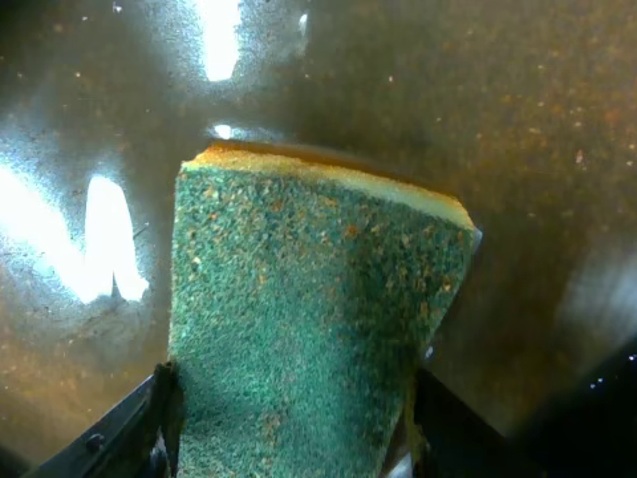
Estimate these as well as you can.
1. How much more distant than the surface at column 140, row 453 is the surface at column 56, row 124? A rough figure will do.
Approx. 1 inch
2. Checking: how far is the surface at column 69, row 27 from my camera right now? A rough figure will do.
Approx. 4 inches
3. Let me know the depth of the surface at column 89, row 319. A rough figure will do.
Approx. 5 inches
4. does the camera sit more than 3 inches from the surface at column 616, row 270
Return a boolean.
True
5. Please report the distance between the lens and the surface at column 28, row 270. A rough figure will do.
Approx. 4 inches
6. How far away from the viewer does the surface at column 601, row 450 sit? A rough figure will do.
Approx. 4 inches
